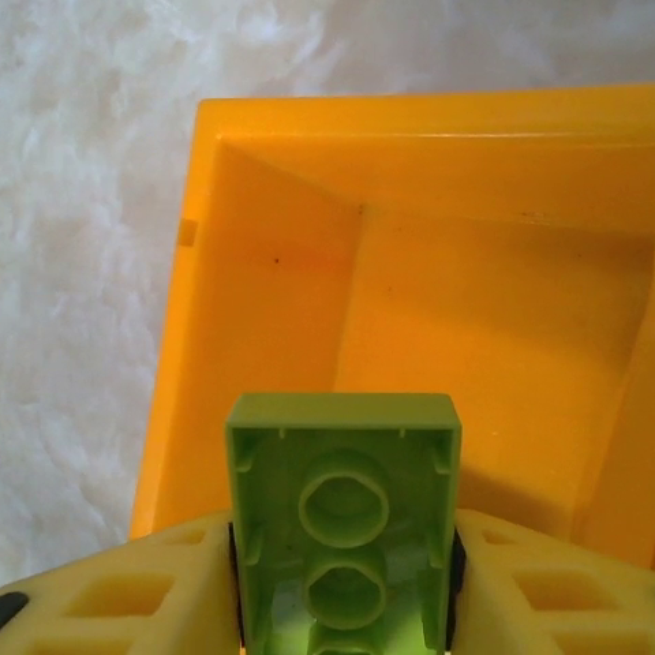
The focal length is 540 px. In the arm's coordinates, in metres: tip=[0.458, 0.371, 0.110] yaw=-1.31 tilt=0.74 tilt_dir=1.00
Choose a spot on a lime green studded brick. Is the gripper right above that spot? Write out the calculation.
Lime green studded brick: at (343, 491)
Going straight down, the gripper lands at: (346, 536)
Offset right in the picture ~ 0.006 m
Offset up in the picture ~ 0.011 m
Picture right, in the arm's axes = (cos(yaw), sin(yaw)) = (cos(-1.31), sin(-1.31)) = (0.258, -0.966)
Picture up, in the arm's axes = (-sin(yaw), cos(yaw)) = (0.966, 0.258)
Move = offset right * picture right + offset up * picture up = 0.006 * (0.258, -0.966) + 0.011 * (0.966, 0.258) = (0.012, -0.003) m
New position = tip + move = (0.458, 0.371) + (0.012, -0.003) = (0.470, 0.368) m
Distance to move = sqrt(0.012**2 + (-0.003)**2) = 0.012 m
Lined up (within 0.02 m)? 0.012 < 0.02, so yes
